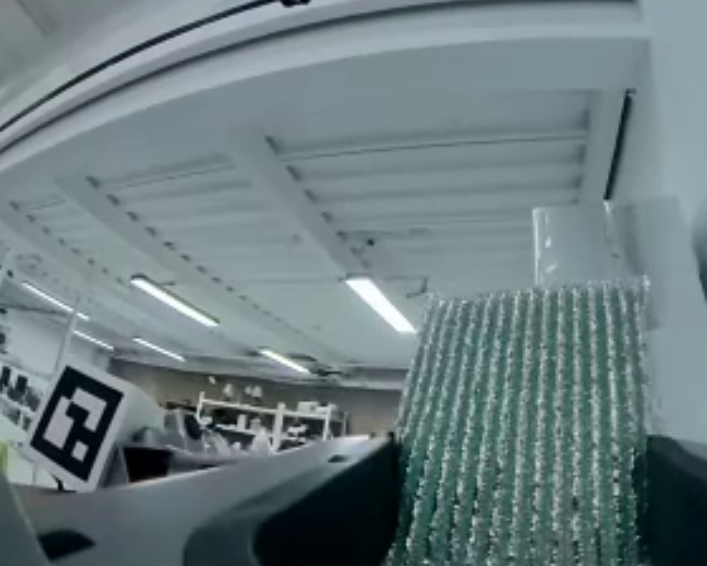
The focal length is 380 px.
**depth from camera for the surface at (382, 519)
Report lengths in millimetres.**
It's 90 mm away.

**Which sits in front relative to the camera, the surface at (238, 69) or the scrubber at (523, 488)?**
The scrubber at (523, 488) is closer to the camera.

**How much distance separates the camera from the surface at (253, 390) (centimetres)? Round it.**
675 cm.

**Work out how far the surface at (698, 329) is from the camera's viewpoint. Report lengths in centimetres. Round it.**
It's about 51 cm away.

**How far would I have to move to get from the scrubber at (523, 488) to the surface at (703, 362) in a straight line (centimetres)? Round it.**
That's roughly 71 cm.

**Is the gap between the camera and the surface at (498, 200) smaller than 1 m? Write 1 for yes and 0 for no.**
0

